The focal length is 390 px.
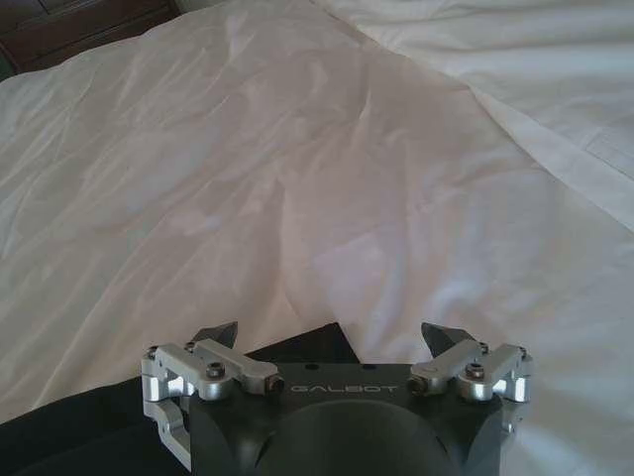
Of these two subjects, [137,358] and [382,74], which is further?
[382,74]

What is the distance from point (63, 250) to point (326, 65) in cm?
49.0

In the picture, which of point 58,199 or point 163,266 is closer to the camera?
point 163,266

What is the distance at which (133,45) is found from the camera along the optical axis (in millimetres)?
1194

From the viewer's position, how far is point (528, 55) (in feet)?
1.278

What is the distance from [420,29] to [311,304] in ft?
1.486

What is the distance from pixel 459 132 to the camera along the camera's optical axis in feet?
1.405

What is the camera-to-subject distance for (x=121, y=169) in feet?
1.946

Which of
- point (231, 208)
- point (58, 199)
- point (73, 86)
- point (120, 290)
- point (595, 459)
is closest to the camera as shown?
point (595, 459)

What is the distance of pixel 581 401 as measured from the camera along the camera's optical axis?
0.227 m

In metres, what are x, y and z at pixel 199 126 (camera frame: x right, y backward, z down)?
(-0.181, -0.625, -0.186)

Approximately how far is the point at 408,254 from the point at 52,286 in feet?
1.307

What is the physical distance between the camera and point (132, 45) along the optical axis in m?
1.196

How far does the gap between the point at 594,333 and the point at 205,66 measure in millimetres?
845

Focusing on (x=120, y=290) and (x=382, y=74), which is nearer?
(x=120, y=290)

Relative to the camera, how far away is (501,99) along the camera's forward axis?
40.3cm

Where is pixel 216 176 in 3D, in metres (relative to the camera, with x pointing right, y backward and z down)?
(-0.128, -0.521, -0.088)

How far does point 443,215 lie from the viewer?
0.353 m

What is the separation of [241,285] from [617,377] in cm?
29.1

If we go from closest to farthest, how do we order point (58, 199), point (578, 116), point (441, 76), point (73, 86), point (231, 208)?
point (578, 116) → point (231, 208) → point (441, 76) → point (58, 199) → point (73, 86)

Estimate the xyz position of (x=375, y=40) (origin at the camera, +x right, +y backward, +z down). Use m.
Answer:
(0.115, -0.694, -0.362)

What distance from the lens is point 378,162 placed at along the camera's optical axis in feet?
1.362

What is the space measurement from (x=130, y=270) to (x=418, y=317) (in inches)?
12.44
